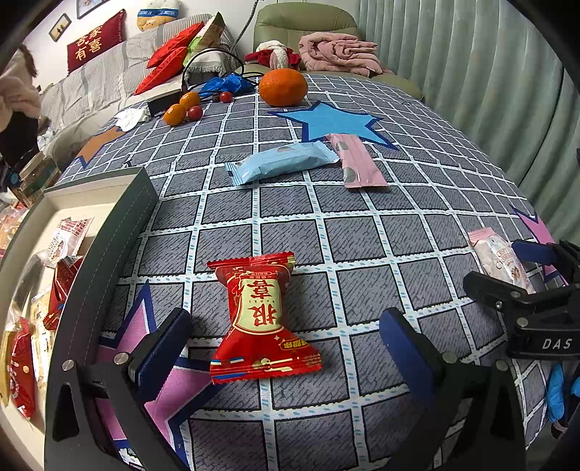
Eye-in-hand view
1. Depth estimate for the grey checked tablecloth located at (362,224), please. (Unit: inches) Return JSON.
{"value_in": 6}
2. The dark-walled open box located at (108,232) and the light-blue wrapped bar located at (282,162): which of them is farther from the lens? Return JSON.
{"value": "light-blue wrapped bar"}
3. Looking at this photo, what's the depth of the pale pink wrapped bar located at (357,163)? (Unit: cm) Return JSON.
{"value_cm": 17}
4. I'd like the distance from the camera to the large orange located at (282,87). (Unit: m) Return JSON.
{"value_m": 0.25}
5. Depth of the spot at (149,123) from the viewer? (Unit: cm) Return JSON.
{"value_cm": 29}
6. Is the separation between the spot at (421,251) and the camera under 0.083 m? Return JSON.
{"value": false}
